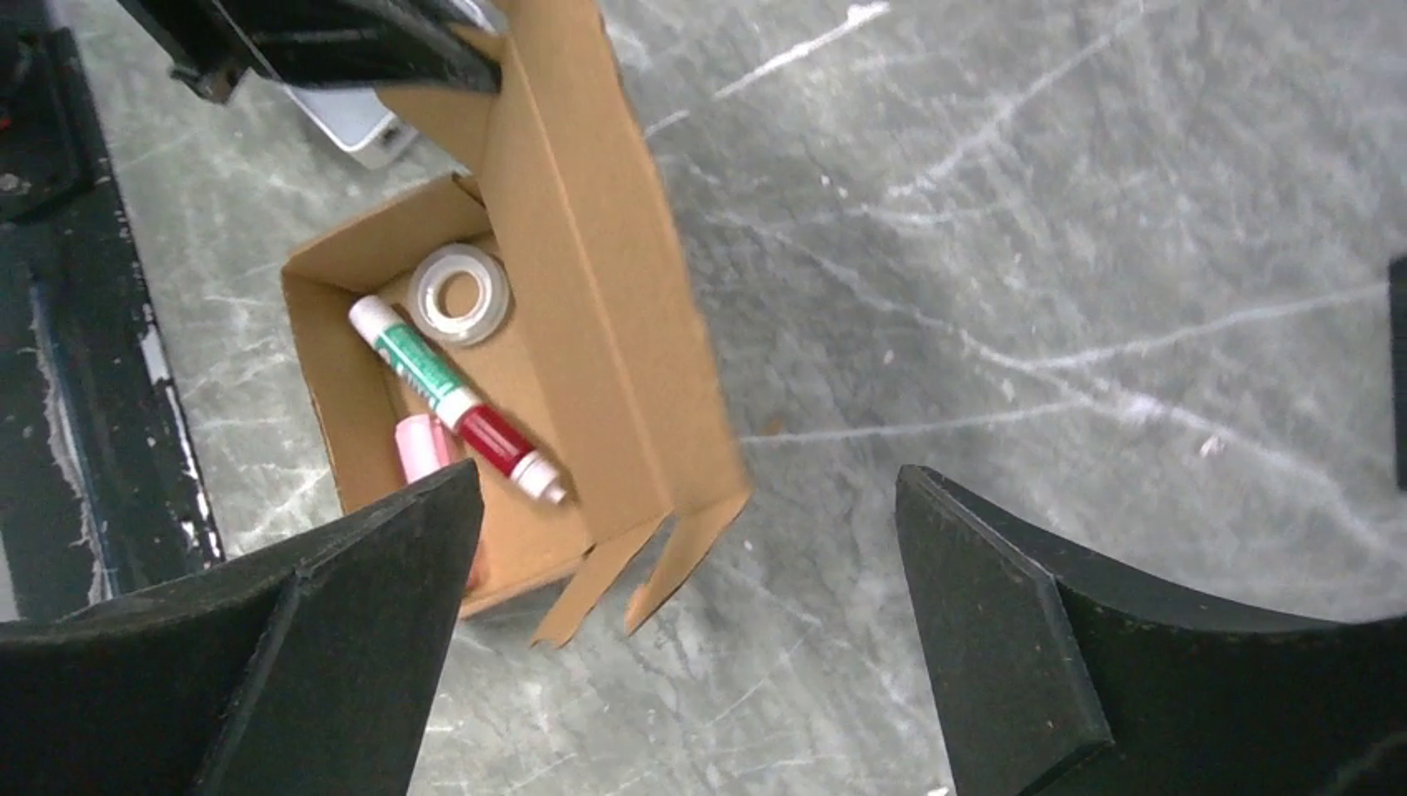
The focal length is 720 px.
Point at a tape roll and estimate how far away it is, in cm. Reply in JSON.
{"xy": [457, 261], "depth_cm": 36.1}
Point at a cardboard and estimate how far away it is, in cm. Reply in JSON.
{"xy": [593, 368], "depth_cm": 24.8}
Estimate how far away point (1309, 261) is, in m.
0.312
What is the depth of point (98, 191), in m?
0.421
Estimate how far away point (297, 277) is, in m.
0.340
